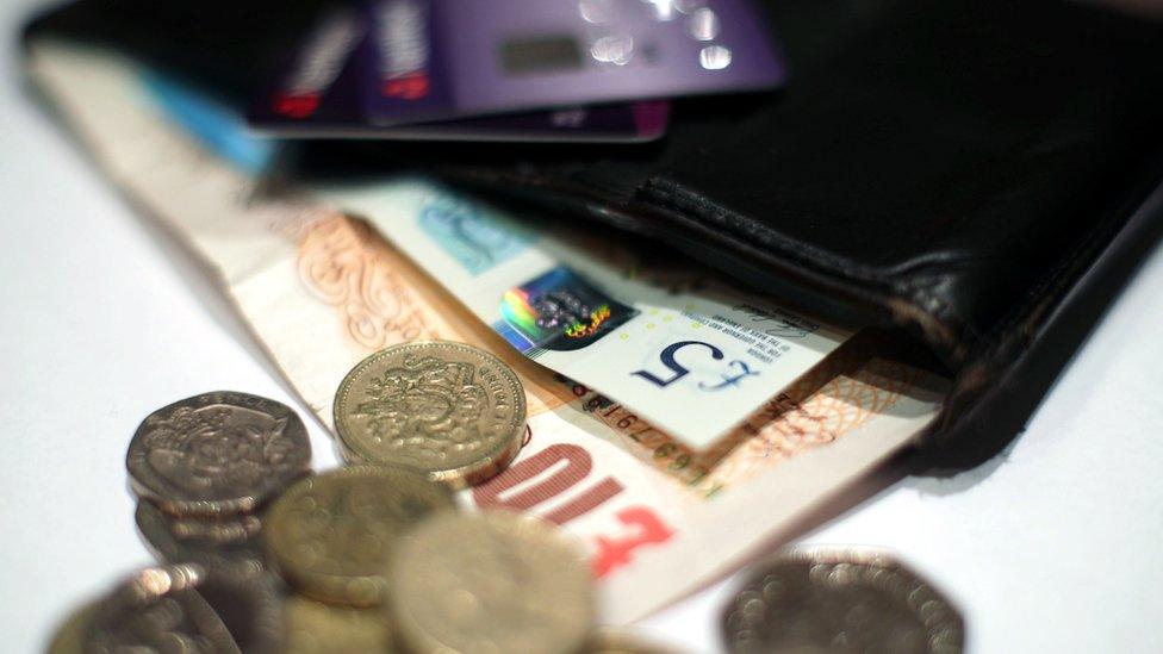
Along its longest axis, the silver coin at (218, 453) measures 21 mm.
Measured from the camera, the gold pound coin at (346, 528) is 189 mm away.
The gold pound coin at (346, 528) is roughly 21 mm across.
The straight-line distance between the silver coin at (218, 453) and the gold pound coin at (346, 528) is 22 mm.
